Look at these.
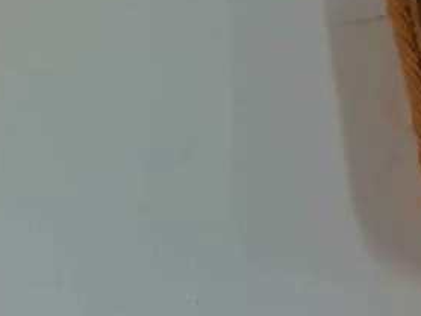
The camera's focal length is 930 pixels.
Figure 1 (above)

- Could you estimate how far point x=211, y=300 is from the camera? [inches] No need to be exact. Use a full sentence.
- The estimated depth of point x=211, y=300 from the camera is 19in.
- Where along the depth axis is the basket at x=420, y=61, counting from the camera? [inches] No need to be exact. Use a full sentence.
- From where the picture was taken, the basket at x=420, y=61 is about 20in away.
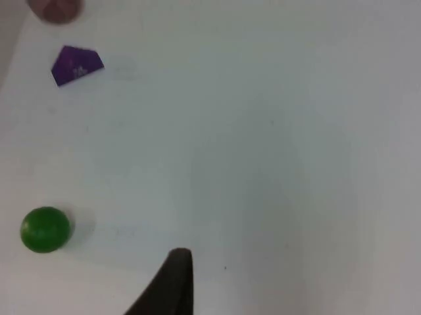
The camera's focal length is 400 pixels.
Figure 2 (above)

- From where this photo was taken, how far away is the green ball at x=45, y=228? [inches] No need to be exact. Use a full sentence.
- The green ball at x=45, y=228 is at a depth of 15in.
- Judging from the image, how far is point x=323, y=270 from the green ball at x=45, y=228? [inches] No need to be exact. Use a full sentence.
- The distance from point x=323, y=270 to the green ball at x=45, y=228 is 10in.
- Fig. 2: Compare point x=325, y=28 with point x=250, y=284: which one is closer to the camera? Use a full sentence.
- Of point x=325, y=28 and point x=250, y=284, the camera is closer to point x=250, y=284.
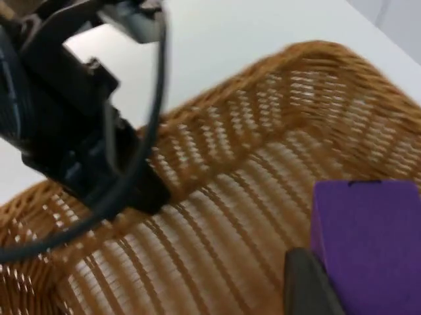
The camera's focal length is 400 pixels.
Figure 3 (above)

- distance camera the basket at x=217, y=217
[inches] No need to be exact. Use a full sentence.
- The basket at x=217, y=217 appears at a camera distance of 16in.
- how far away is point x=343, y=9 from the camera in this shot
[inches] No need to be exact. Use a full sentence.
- The z-distance from the camera to point x=343, y=9 is 24in.
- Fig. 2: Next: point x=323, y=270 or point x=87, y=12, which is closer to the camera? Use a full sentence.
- Checking point x=323, y=270 against point x=87, y=12, the one with less depth is point x=323, y=270.
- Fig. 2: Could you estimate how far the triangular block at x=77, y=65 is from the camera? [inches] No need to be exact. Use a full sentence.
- The depth at the triangular block at x=77, y=65 is 19in.
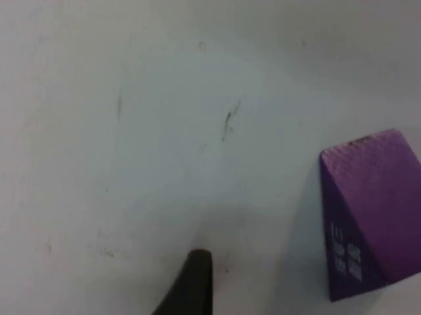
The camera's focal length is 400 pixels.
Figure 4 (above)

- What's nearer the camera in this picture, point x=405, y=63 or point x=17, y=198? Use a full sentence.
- The nearer to the camera, of point x=405, y=63 and point x=17, y=198, is point x=17, y=198.
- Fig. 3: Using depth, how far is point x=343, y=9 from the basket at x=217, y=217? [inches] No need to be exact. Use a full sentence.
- A straight line from point x=343, y=9 to the basket at x=217, y=217 would be 16in long.
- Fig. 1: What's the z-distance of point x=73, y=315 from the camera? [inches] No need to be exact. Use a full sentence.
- The distance between the camera and point x=73, y=315 comes out to 18in.
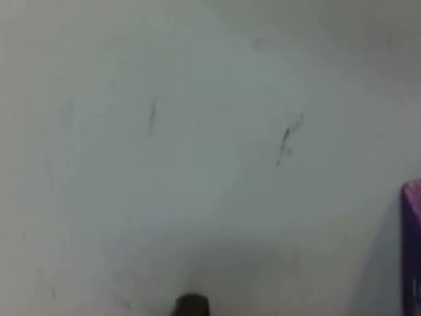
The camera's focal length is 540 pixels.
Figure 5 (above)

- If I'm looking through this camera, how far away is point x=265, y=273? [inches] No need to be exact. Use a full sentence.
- The depth at point x=265, y=273 is 5in.
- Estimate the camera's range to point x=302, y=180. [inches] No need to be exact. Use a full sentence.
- Point x=302, y=180 lies at roughly 5in from the camera.
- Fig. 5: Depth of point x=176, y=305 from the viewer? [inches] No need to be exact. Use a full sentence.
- The estimated depth of point x=176, y=305 from the camera is 4in.
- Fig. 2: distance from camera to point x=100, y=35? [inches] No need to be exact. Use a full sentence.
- From the lens, point x=100, y=35 is about 20in away.
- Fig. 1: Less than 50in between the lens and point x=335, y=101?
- yes
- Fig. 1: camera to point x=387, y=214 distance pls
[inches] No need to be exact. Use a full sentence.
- The distance between the camera and point x=387, y=214 comes out to 21in.
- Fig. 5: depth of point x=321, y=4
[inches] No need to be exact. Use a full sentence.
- From where the picture was taken, point x=321, y=4 is about 4in away.
